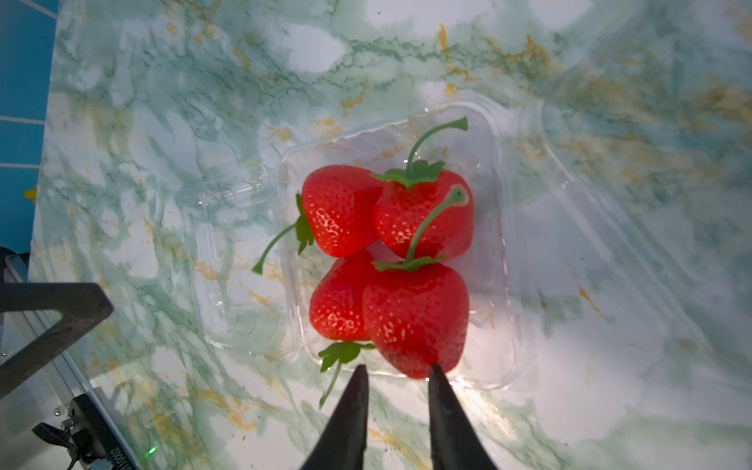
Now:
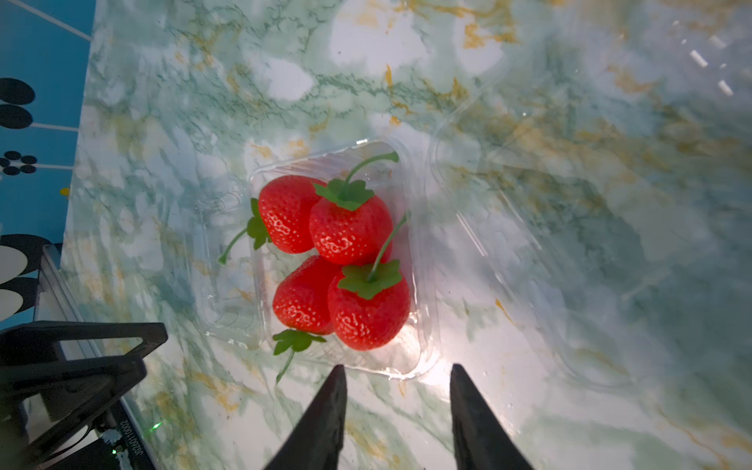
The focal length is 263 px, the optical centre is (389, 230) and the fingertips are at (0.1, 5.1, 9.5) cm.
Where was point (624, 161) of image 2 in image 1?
[746, 122]
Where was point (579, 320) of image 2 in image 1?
[684, 306]
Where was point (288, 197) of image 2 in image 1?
[341, 191]
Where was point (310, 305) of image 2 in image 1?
[351, 308]
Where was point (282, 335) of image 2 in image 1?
[329, 350]
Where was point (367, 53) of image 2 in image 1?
[415, 11]
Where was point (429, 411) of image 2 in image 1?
[496, 419]
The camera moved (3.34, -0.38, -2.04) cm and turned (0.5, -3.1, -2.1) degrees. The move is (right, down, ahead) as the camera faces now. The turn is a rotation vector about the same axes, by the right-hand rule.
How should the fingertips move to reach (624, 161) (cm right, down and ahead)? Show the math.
Match in image 1: (746, 122)
Lens distortion: small
With the camera's turn undone = (746, 122) rotated by (-0.5, 3.1, 2.1) degrees = (792, 130)
Shift in x = 792 - 624 = 168 px
Pixels from centre = 792 - 389 = 403 px
Depth = (focal length · move right - pixels from centre · move ahead) / shift = (263 · 3.34 - 403 · (-2.04)) / 168 = (878.42 - (-822.12)) / 168 = 1700.54 / 168 = 10.1 cm
Right of the camera ≈ 9.0 cm
Down from the camera ≈ -2.5 cm
Offset = (right, down, depth) - fingertips = (9.0, -2.5, 10.1) - (0.1, 5.1, 9.5) = (8.9, -7.6, 0.6) cm
Is that point where the fingertips would close? no
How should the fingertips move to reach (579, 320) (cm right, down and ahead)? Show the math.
Match in image 1: (684, 306)
Lens distortion: small
With the camera's turn undone = (684, 306) rotated by (-0.5, 3.1, 2.1) degrees = (716, 325)
Shift in x = 716 - 579 = 137 px
Pixels from centre = 716 - 389 = 327 px
Depth = (focal length · move right - pixels from centre · move ahead) / shift = (263 · 3.34 - 327 · (-2.04)) / 137 = (878.42 - (-667.08)) / 137 = 1545.5 / 137 = 11.3 cm
Right of the camera ≈ 8.1 cm
Down from the camera ≈ 3.6 cm
Offset = (right, down, depth) - fingertips = (8.1, 3.6, 11.3) - (0.1, 5.1, 9.5) = (8.0, -1.5, 1.8) cm
Is that point where the fingertips would close? no
